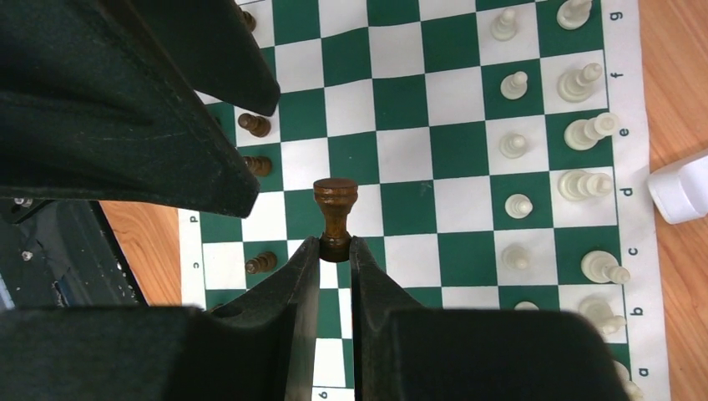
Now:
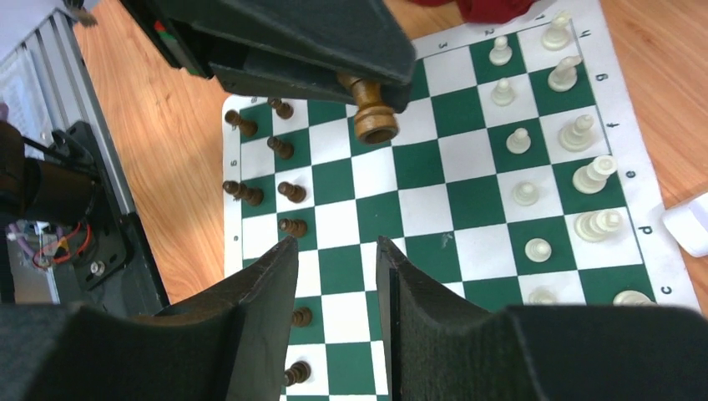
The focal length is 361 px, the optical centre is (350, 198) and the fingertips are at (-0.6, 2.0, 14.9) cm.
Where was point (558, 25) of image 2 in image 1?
out of view
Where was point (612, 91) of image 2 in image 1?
[624, 34]
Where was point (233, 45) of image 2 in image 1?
out of view
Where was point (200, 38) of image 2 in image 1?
out of view
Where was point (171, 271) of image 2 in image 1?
[116, 206]
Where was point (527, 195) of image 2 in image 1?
[516, 148]
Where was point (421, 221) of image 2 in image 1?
[399, 168]
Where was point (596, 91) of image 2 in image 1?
[607, 32]
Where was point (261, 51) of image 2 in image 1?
out of view
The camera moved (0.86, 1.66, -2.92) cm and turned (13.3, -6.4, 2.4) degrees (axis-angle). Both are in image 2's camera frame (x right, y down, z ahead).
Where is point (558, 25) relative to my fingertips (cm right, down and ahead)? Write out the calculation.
Match in image 1: out of view, so can't triangulate
Depth ≈ 25.2 cm
Right of the camera ≈ 14.7 cm
Down from the camera ≈ -12.2 cm
Offset = (right, down, depth) - fingertips = (14.7, -12.2, 25.2) - (-0.6, 2.0, 14.9) = (15.3, -14.2, 10.3) cm
Would the fingertips close on that exact spot? no
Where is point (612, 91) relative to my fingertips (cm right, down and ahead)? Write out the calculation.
Match in image 1: (624, 34)
Lens distortion: small
Corrected for the turn = (624, 34) rotated by (-13.3, 6.4, -2.4) degrees = (661, 105)
Parallax in x = 661 - 612 = 49 px
Pixels from centre = 661 - 350 = 311 px
Depth = (focal length * move right - pixels from centre * move ahead) / parallax = (361 * 0.86 - 311 * (-2.92)) / 49 = (310.46 - (-908.12)) / 49 = 1218.58 / 49 = 24.9 cm
Right of the camera ≈ 18.3 cm
Down from the camera ≈ -7.5 cm
Offset = (right, down, depth) - fingertips = (18.3, -7.5, 24.9) - (-0.6, 2.0, 14.9) = (18.9, -9.5, 10.0) cm
Would the fingertips close on that exact spot? no
